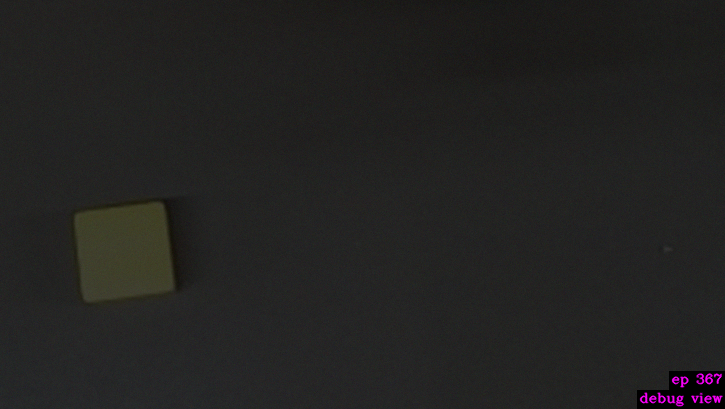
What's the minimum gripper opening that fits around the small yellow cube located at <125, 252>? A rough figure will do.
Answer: 2 inches or so.
